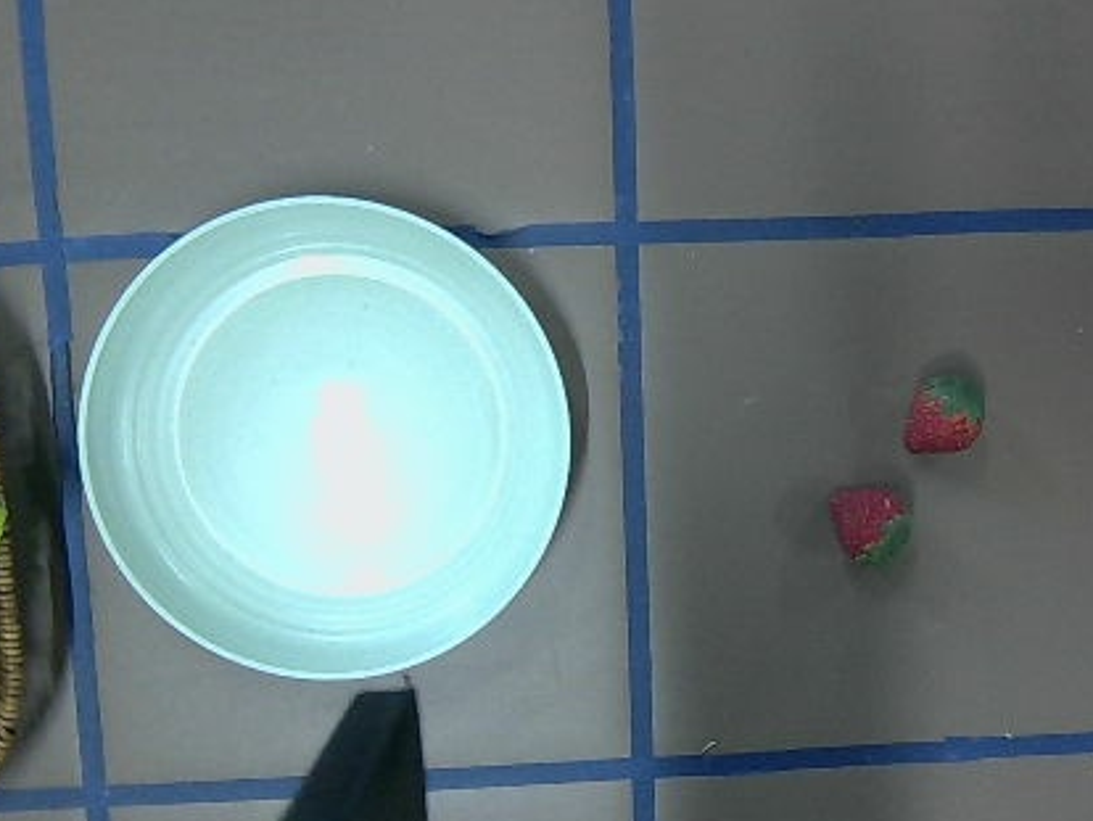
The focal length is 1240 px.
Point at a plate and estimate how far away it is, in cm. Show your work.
Position in the image: (326, 415)
Opposite edges: (80, 436), (568, 436)
Size in pixels = 568 − 80 = 488 px
Physical size ≈ 19.4 cm
Depth = focal length × physical size / size in pixels = 1240 × 19.4 / 488 = 49.3 cm
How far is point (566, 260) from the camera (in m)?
0.524
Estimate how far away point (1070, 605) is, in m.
0.555
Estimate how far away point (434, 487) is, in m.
0.522
